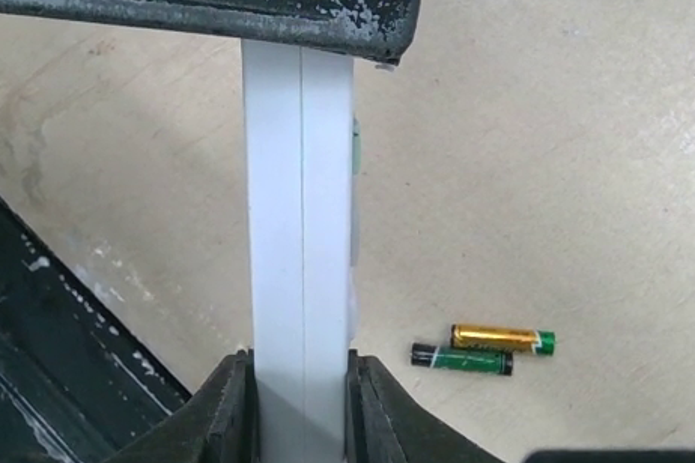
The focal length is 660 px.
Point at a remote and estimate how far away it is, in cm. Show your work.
Location: (303, 233)
Edges: (251, 286), (352, 285)
Apparent size = sqrt((352 - 251)^2 + (286 - 285)^2) = 101 px
Physical size ≈ 1.8 cm
Depth = focal length * physical size / apparent size = 660 * 1.8 / 101 = 11.8 cm
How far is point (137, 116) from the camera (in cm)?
32.4
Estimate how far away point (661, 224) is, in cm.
27.3
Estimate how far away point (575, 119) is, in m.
0.282
